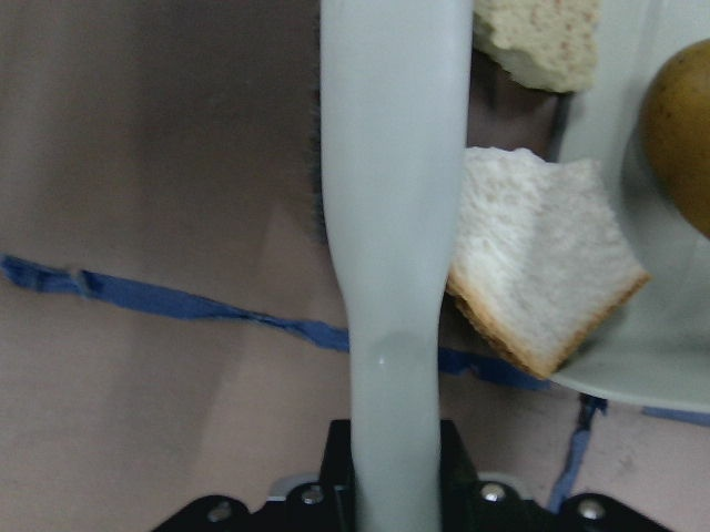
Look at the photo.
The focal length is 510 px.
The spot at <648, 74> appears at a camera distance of twenty centimetres.
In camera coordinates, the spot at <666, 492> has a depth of twenty-four centimetres.
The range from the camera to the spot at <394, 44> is thirteen centimetres.
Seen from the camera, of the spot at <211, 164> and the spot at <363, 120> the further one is the spot at <211, 164>.
